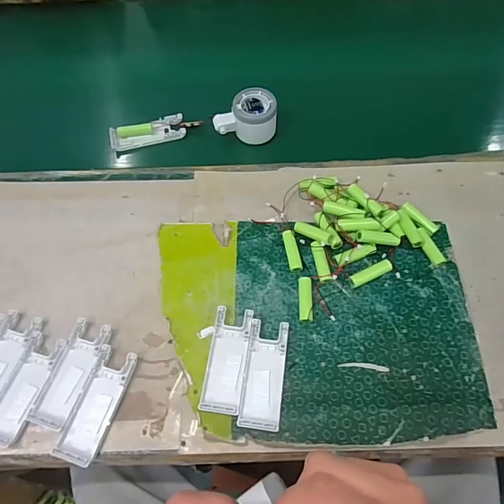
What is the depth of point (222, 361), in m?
0.400
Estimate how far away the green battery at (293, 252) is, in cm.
46.0
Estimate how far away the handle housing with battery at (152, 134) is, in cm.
56.8
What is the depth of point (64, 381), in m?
0.397
